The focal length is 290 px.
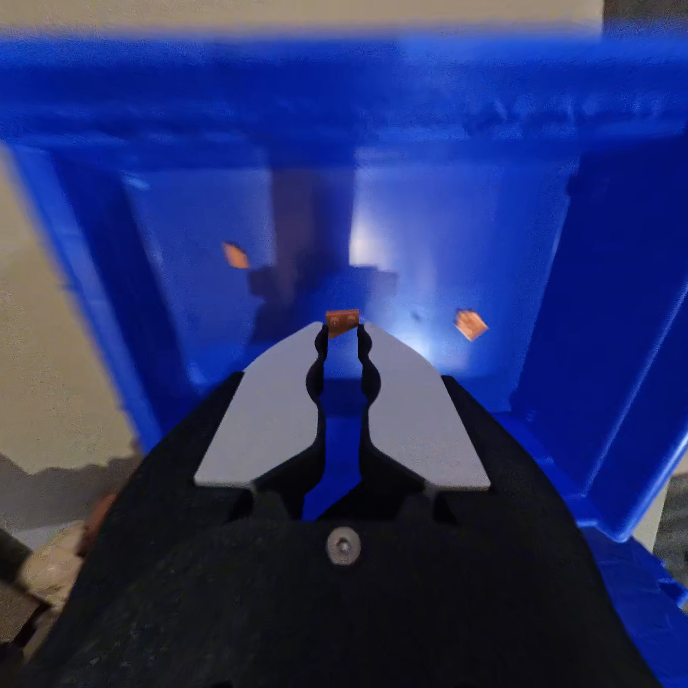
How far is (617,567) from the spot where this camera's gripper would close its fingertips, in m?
0.42

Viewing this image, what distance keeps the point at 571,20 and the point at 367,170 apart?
0.12 metres

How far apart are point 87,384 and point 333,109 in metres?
0.26

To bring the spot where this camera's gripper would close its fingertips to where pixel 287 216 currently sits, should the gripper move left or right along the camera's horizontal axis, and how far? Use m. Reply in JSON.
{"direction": "left", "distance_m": 0.035}

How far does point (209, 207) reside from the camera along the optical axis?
173 mm

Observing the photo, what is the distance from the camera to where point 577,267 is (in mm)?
176

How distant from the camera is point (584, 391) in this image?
7.04 inches

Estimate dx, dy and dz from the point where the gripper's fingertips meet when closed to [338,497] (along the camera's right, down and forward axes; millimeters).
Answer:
(-3, 109, 45)

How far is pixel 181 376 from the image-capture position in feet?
0.69

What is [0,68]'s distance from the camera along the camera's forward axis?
71 millimetres

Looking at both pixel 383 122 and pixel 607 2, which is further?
pixel 607 2

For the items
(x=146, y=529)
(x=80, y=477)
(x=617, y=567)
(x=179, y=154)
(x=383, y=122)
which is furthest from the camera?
(x=617, y=567)

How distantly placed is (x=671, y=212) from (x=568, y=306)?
0.220 feet

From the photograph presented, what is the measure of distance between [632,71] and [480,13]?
109 millimetres

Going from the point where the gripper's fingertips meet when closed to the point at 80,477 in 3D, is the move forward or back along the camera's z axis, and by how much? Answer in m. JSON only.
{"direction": "forward", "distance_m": 0.121}

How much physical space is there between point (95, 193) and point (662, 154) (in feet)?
0.87

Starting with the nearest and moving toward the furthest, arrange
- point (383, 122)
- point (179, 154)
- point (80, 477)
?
point (383, 122) → point (179, 154) → point (80, 477)

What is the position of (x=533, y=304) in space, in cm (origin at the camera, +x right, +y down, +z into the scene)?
(13.6, -2.9, 20.8)

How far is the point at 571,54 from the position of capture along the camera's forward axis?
0.07 m

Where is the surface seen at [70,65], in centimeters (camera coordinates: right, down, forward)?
(-6.7, -6.8, 7.1)

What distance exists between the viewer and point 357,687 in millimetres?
37

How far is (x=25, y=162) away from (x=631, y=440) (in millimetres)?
316

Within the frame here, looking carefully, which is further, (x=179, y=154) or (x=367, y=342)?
(x=179, y=154)

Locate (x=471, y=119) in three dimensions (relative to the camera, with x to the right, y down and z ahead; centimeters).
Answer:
(4.6, -8.2, 10.5)

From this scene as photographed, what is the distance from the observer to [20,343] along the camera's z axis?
0.680 feet

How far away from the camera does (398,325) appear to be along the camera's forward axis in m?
0.21

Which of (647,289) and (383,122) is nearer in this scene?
(383,122)
